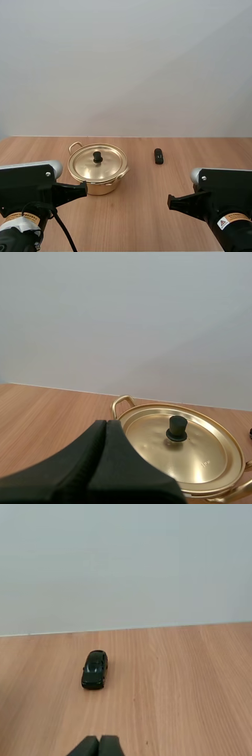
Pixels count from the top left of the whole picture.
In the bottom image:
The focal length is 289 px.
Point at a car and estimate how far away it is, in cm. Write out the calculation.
Pixel: (95, 668)
Opposite edges: (83, 667), (105, 672)
Apparent size = √((105 − 83)² + (672 − 667)²) = 23 px
True size ≈ 2.9 cm
Distance = focal length × true size ÷ apparent size = 289 × 2.9 ÷ 23 = 36.4 cm
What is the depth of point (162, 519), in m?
0.394
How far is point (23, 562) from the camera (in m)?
0.425
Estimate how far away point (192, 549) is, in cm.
41.8
